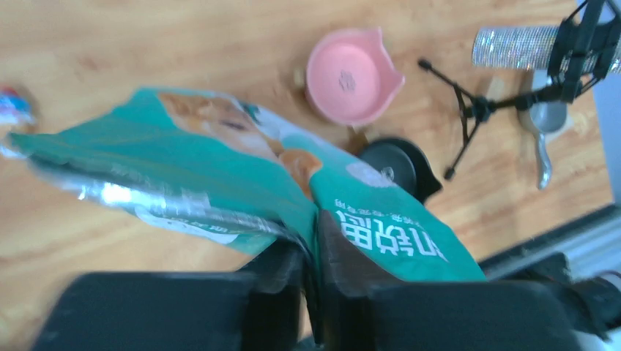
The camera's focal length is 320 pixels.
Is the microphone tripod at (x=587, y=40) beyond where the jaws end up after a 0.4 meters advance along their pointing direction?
nope

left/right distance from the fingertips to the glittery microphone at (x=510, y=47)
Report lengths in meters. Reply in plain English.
The left/right gap between the gripper fingers and the glittery microphone at (x=510, y=47) measures 0.188 meters right.

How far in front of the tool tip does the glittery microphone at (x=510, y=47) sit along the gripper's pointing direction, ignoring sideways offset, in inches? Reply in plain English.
In the pointing direction, the distance still to close between the jaws and the glittery microphone at (x=510, y=47) is 8.2 inches.

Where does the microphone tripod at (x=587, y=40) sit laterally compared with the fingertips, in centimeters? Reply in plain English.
The side-to-side move that centers the gripper on the microphone tripod at (x=587, y=40) is 22.3 centimeters right.

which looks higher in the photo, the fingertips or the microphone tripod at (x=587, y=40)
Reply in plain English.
In the photo, the microphone tripod at (x=587, y=40) appears higher than the fingertips.

